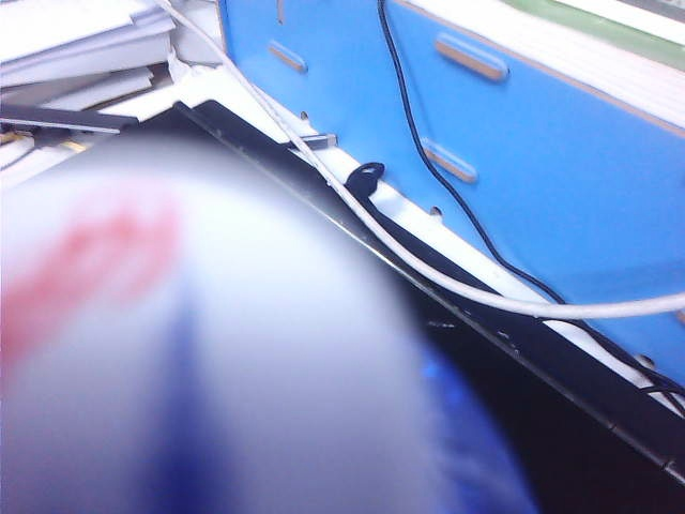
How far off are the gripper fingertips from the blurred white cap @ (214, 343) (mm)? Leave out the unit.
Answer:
137
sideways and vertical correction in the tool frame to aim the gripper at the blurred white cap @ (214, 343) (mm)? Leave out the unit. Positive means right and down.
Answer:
-54, 69
